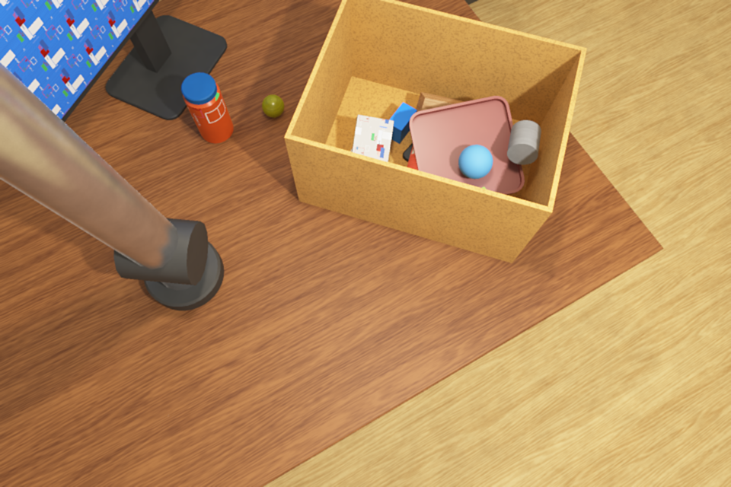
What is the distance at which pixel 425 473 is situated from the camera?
1711 millimetres

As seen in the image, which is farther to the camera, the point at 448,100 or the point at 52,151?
the point at 448,100

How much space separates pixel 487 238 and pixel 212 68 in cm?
64.9

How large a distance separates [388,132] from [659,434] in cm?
142.1

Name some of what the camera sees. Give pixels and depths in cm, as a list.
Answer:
- ball [272,106]: 105.4 cm
- tray [462,132]: 96.4 cm

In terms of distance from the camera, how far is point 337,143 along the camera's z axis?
1068 millimetres

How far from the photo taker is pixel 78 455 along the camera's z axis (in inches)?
34.17

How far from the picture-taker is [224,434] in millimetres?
881

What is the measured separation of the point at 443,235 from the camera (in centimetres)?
96.9

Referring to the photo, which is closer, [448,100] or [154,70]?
[448,100]

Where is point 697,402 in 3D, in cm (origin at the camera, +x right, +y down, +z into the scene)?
(107.1, 51.4, 179.5)

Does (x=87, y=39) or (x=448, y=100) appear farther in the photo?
(x=448, y=100)

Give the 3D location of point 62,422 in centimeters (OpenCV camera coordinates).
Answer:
(-48.1, 28.5, 88.5)

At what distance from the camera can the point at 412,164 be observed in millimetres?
983

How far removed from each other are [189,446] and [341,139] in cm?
60.0

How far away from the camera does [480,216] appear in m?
0.860

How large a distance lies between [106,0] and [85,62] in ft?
0.340

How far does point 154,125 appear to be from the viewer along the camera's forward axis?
1081 mm
